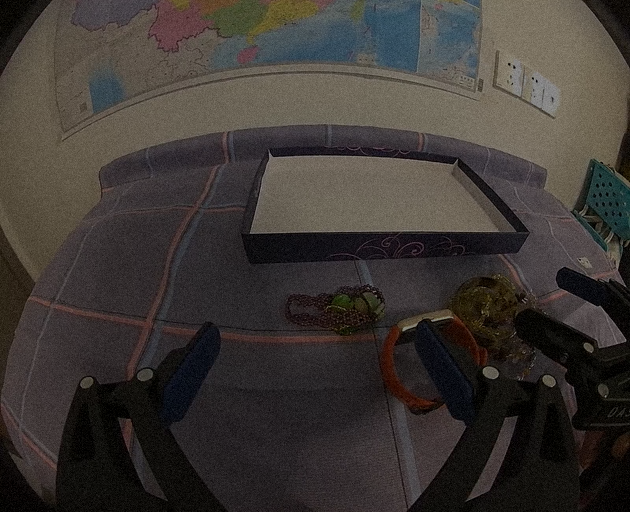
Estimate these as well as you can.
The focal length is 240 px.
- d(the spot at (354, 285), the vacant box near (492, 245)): 15.3 cm
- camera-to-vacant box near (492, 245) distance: 19.9 cm
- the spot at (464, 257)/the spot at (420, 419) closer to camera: the spot at (420, 419)
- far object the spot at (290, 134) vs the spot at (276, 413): the spot at (290, 134)
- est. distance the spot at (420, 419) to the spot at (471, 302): 9.7 cm
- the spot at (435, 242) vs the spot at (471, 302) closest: the spot at (471, 302)
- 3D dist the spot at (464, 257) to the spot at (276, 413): 21.1 cm
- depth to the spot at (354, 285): 18.5 cm
